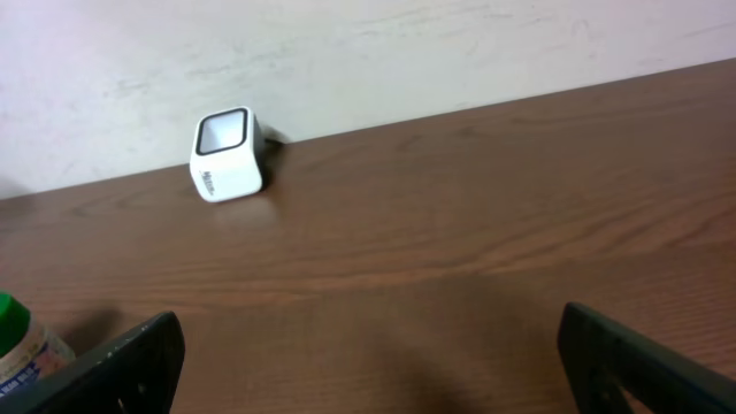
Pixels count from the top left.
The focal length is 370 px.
| distance the surface at x=85, y=39 to the surface at x=507, y=53 | 612 mm |
| camera range to the surface at x=27, y=66 | 562 mm |
| the surface at x=85, y=39 vs the surface at x=487, y=177 farther | the surface at x=85, y=39 |
| depth separation the surface at x=587, y=334 to the surface at x=436, y=201 | 317 mm |
